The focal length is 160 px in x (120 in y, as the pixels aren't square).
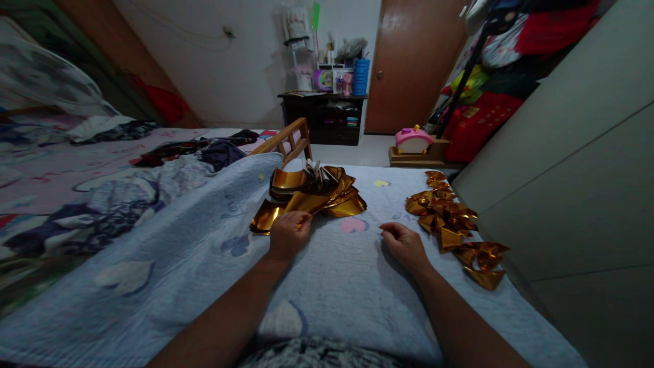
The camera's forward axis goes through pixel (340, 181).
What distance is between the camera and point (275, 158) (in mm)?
703

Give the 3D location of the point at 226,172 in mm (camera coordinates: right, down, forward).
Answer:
(-354, -36, 492)

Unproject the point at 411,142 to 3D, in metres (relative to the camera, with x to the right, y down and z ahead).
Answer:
(0.498, -0.361, 1.117)

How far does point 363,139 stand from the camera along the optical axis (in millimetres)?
2473

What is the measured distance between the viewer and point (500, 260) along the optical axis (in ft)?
1.088

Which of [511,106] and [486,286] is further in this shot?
[511,106]

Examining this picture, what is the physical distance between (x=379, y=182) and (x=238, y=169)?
48.3 centimetres

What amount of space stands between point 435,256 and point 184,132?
74.43 inches

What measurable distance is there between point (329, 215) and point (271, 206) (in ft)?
0.534

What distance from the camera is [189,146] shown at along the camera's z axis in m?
0.850

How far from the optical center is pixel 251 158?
57.7cm

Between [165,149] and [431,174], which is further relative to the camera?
[165,149]

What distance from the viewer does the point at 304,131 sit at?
1152 millimetres

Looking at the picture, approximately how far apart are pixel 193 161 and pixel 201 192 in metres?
0.223

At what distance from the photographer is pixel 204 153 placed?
57.9 cm

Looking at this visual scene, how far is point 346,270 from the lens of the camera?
328 mm

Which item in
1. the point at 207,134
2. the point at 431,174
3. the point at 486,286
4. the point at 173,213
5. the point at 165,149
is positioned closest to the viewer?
the point at 486,286

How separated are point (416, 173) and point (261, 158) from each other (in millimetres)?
612

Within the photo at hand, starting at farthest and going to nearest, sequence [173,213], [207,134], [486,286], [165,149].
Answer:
[207,134], [165,149], [173,213], [486,286]

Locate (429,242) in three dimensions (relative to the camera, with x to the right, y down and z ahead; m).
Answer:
(0.217, 0.199, 0.388)

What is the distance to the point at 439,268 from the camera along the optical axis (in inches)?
13.13

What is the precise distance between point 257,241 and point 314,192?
8.63 inches

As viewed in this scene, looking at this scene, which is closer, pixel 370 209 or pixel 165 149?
pixel 370 209
